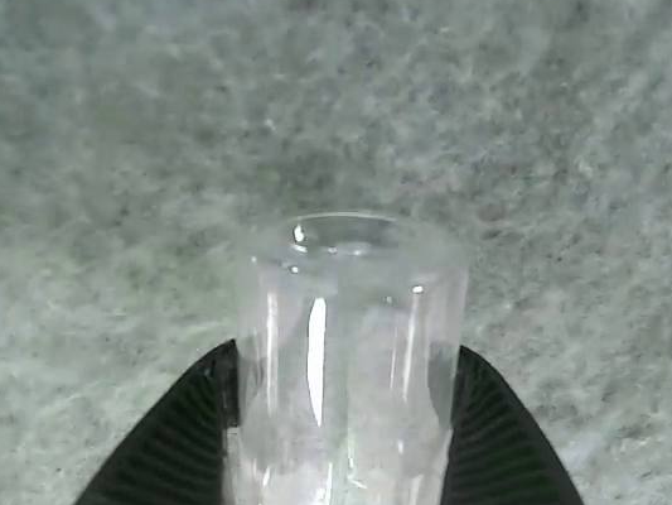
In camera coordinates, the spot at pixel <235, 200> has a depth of 13.3 cm.
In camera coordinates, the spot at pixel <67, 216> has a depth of 13.3 cm.
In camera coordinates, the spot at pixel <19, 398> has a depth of 15.1 cm.
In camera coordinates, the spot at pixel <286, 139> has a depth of 12.8 cm.
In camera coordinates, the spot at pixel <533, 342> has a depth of 15.0 cm.
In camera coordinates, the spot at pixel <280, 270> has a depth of 12.7 cm.
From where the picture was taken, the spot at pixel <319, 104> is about 12.6 cm away.
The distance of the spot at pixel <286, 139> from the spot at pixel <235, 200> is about 1.9 cm.
